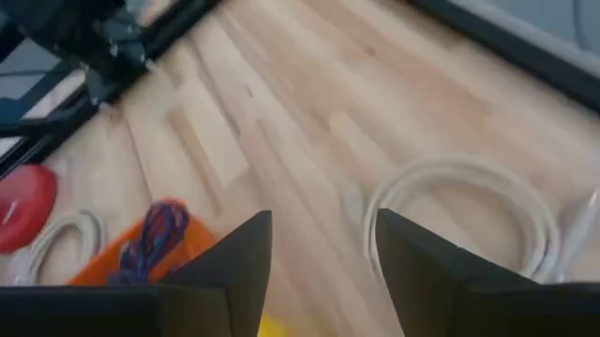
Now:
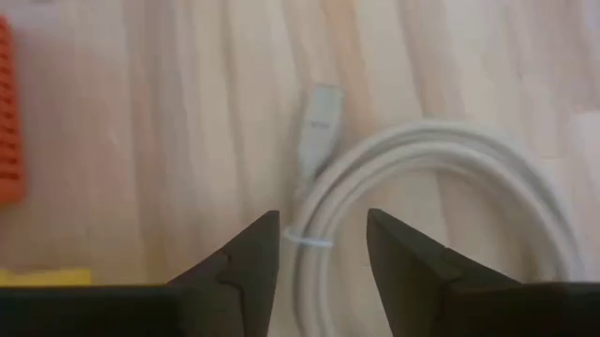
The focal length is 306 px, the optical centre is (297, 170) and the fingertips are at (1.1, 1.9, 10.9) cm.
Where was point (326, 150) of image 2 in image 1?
[361, 209]
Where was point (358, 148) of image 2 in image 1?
[374, 198]
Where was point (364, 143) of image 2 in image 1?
[375, 194]
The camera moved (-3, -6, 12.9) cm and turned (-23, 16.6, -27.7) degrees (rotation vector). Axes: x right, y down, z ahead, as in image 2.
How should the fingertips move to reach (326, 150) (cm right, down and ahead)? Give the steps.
Match in image 1: (361, 209)
Lens distortion: small
Corrected for the turn = (361, 209) rotated by (23, -16.6, 27.7) degrees = (278, 92)
Disparity in y = 92 - 150 = -58 px
Pixels from centre = 92 - 170 = -78 px
Depth = (focal length × move down - pixels from centre × move ahead) / disparity = (306 × (-6) - (-78) × 12.9) / (-58) = (-1836 - (-1006.2)) / (-58) = -829.8 / (-58) = 14.3 cm
Right of the camera = (x - centre x) × depth / focal length = (326 - 297) × 14.3 / 306 = 1.4 cm
Down from the camera = (y - centre y) × depth / focal length = (150 - 170) × 14.3 / 306 = -0.9 cm
Offset = (right, down, depth) - fingertips = (1.4, -0.9, 14.3) - (1.1, 1.9, 10.9) = (0.3, -2.8, 3.4) cm
Between the fingers? no
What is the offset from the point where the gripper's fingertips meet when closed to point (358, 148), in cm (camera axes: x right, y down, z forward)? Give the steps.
Match in image 1: (374, 198)
Lens distortion: small
Corrected for the turn = (374, 198) rotated by (23, -16.6, 27.7) degrees = (295, 89)
Disparity in x = 295 - 358 = -63 px
Pixels from centre = 295 - 297 = -2 px
Depth = (focal length × move right - pixels from centre × move ahead) / disparity = (306 × (-3) - (-2) × 12.9) / (-63) = (-918 - (-25.8)) / (-63) = -892.2 / (-63) = 14.2 cm
Right of the camera = (x - centre x) × depth / focal length = (358 - 297) × 14.2 / 306 = 2.8 cm
Down from the camera = (y - centre y) × depth / focal length = (148 - 170) × 14.2 / 306 = -1.0 cm
Offset = (right, down, depth) - fingertips = (2.8, -1.0, 14.2) - (1.1, 1.9, 10.9) = (1.7, -2.9, 3.3) cm
Between the fingers? no
